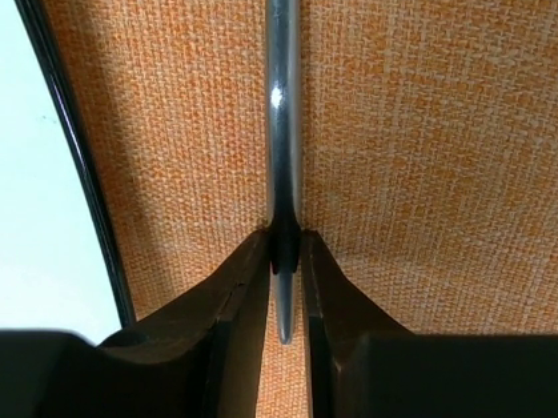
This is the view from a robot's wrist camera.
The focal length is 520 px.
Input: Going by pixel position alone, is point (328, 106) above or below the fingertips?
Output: Above.
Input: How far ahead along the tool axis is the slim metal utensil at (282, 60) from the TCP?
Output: 0.6 centimetres.
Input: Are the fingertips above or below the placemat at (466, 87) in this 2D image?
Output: Below.
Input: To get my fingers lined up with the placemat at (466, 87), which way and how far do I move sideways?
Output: Right by 3.9 centimetres.
